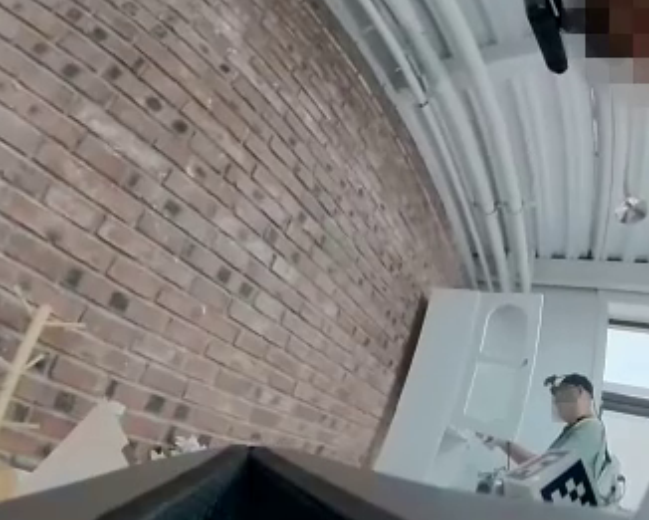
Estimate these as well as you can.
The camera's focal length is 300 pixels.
What is the depth value of point (104, 319) in inches? Round it. Number only. 19
Tell me: point (233, 104) or point (460, 198), which is nearer the camera? point (233, 104)
How far is point (321, 277) from where the picture was taken in inches? Round it. Number only. 40
Find the distance between point (88, 196) and the camera. Answer in inches. Round it. Number only. 18
